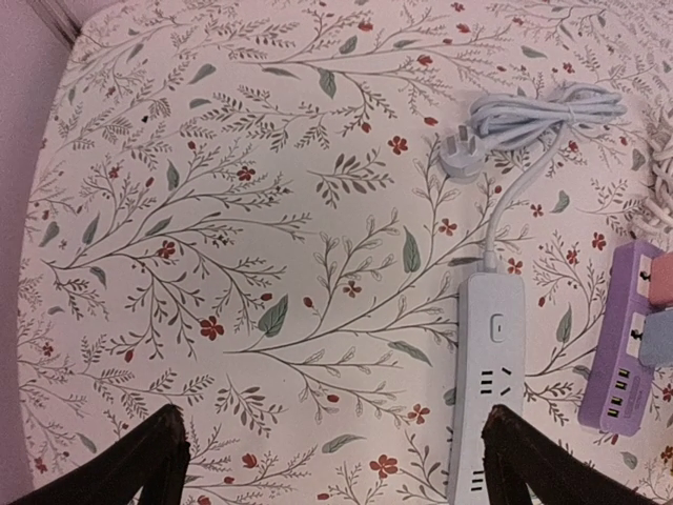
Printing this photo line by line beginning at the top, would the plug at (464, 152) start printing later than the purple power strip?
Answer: No
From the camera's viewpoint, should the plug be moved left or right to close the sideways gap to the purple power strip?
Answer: Right
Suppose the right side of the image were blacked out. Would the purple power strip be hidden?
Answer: Yes
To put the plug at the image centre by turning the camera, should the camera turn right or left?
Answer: Right
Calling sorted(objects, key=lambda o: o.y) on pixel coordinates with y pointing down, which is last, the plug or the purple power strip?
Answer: The purple power strip
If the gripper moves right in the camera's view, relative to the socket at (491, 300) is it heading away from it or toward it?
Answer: Toward it
